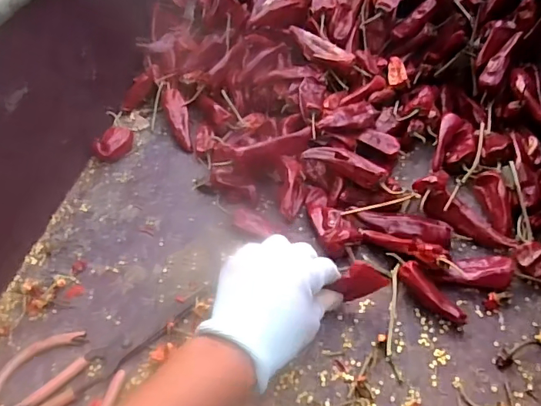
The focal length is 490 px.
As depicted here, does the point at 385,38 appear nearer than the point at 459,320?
No

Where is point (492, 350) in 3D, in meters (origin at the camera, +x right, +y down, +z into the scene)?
(0.184, 0.122, 0.404)

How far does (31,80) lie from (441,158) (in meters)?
0.44

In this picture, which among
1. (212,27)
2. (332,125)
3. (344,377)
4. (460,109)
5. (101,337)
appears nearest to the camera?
(344,377)

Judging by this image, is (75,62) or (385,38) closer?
(75,62)

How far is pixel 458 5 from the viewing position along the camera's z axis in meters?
0.59

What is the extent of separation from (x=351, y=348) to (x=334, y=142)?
231 millimetres

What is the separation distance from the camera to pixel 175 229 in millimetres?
531

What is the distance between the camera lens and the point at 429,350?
412 millimetres

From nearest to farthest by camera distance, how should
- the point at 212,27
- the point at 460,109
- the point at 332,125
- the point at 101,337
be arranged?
1. the point at 101,337
2. the point at 332,125
3. the point at 460,109
4. the point at 212,27

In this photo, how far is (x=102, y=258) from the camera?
51.0 centimetres

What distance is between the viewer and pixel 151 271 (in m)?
0.49

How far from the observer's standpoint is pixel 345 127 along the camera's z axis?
536mm

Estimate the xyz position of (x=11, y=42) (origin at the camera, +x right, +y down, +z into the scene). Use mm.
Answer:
(-247, -153, 465)

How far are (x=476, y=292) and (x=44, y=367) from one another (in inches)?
15.44

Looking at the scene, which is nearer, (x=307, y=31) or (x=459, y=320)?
(x=459, y=320)

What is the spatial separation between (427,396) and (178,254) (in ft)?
0.88

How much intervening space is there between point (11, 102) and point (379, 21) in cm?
44.7

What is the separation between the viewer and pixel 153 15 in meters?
0.70

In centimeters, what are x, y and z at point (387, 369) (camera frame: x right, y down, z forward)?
(9.6, 13.7, 40.2)

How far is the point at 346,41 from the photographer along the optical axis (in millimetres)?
637

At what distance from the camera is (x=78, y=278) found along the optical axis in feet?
1.62

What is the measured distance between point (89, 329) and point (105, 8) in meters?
0.40
